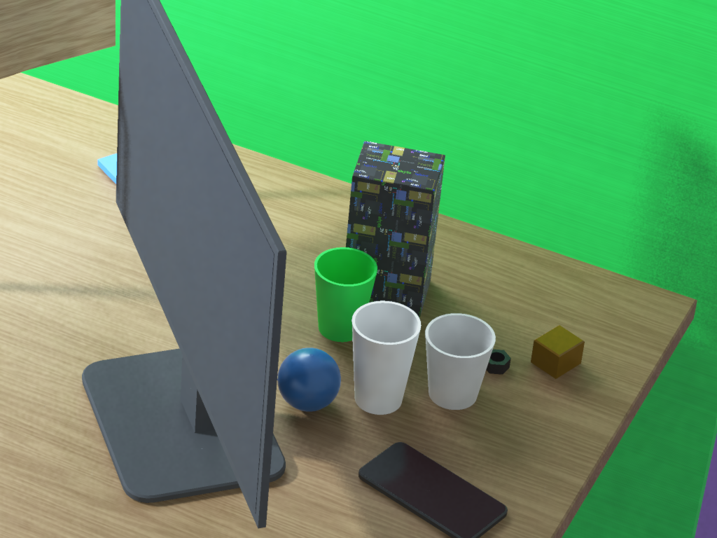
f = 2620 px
If you stretched a string from the phone at [433, 492] straight to the block at [557, 352], how long would it be?
The distance is about 0.25 metres.

If you stretched a string from the monitor at [196, 285] straight to the cup at [342, 289], how long would it be?
The distance is about 0.27 metres.

If you stretched a string from the spot at [499, 384] straight to the spot at [331, 167], how long would it be?
The distance is about 0.62 metres.

If you stretched a string from the spot at [688, 262] straight to the spot at [200, 445], how long would it be?
The distance is about 0.78 metres.

If you stretched a string from the spot at [606, 115] straight to the spot at [325, 256], how long would it be?
The distance is about 0.47 metres.

At what distance from the camera does the cup at [342, 289] appear?
Estimated at 2.79 metres.

Work out how far the block at [557, 352] is from the camera's viewpoint.
2.81 metres.

